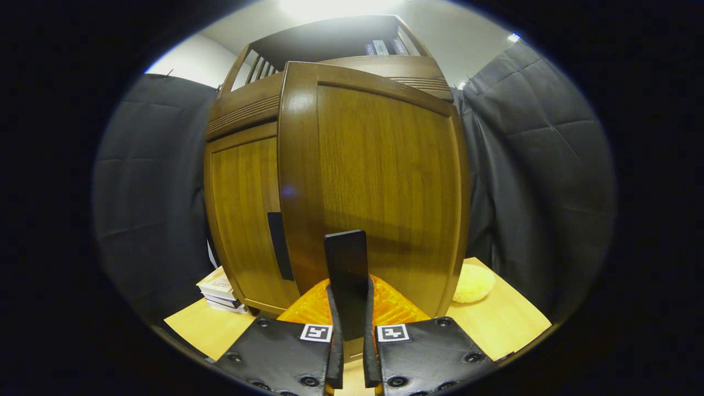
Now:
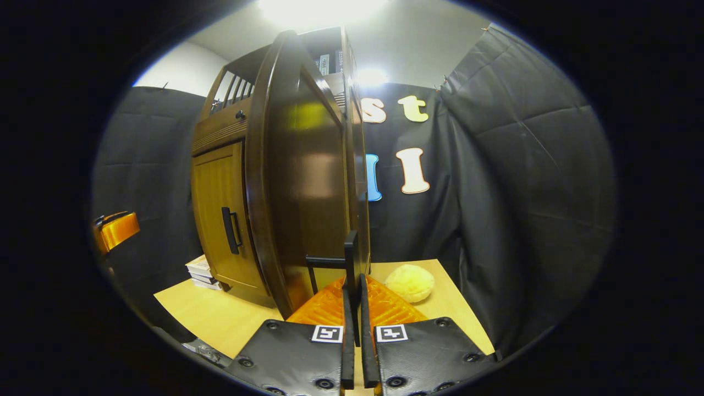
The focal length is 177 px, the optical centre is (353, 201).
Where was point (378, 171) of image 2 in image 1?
hidden
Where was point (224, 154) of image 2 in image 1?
[269, 132]
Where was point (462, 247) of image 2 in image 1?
[494, 243]
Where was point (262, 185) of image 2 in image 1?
moved
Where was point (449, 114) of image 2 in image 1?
[474, 114]
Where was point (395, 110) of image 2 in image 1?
hidden
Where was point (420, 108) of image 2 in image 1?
hidden
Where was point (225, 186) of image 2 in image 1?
[270, 178]
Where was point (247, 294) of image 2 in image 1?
hidden
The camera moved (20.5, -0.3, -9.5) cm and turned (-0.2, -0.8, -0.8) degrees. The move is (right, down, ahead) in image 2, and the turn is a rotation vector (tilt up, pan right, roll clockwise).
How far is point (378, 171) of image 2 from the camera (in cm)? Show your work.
Same point in image 1: hidden, so can't triangulate
Depth ≈ 108.3 cm
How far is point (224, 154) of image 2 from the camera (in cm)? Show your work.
Same point in image 1: (269, 132)
Lens distortion: too large to triangulate
Depth ≈ 38.2 cm
